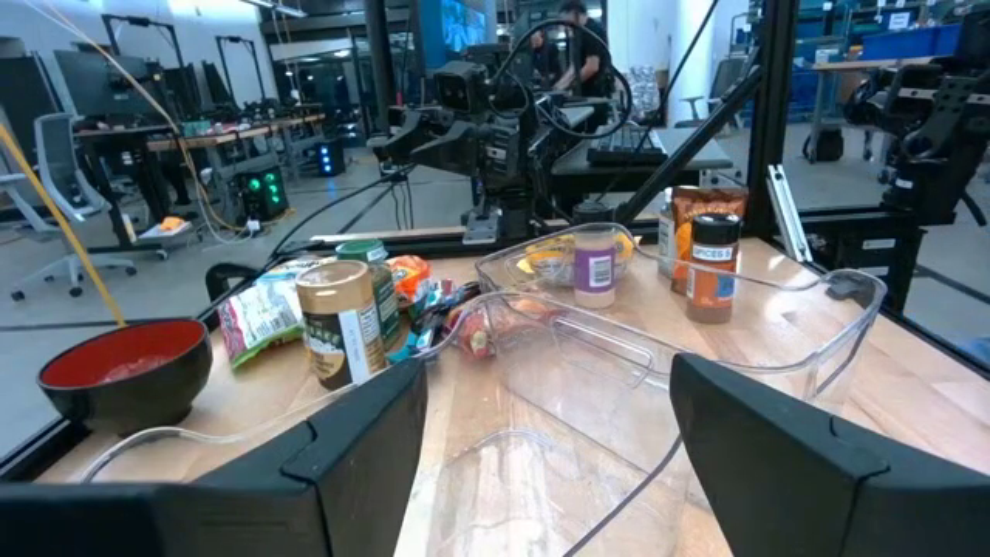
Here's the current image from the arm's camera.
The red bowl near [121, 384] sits 371 mm from the gripper's fingertips.
